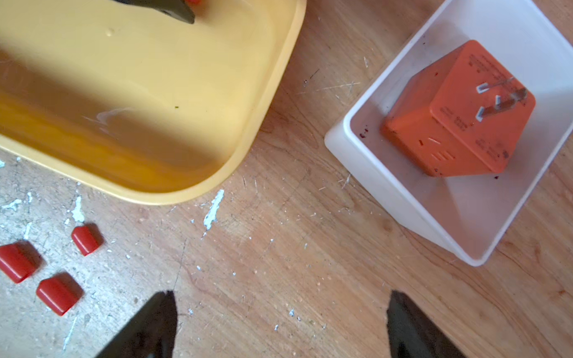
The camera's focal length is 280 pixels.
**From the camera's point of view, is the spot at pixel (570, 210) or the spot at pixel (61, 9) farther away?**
The spot at pixel (570, 210).

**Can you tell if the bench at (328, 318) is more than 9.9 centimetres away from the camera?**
Yes.

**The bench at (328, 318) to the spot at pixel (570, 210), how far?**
24.3 centimetres.

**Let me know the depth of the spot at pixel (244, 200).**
21.2 centimetres.

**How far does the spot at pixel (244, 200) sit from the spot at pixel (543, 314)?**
27.4 centimetres.

